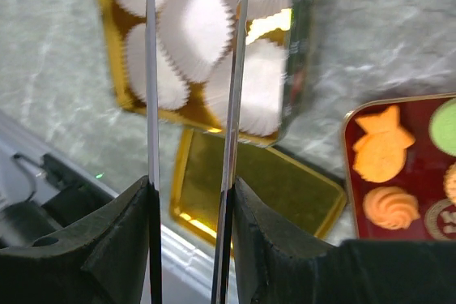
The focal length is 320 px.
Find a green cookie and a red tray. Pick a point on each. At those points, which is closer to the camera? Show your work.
Green cookie: at (442, 128), depth ≈ 22.2 cm
Red tray: at (420, 177), depth ≈ 25.0 cm
Comparison: 22.2 < 25.0
Answer: green cookie
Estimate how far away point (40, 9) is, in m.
0.388
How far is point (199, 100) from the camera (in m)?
0.291
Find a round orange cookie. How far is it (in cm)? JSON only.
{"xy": [389, 207], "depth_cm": 26.5}
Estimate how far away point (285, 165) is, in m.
0.313
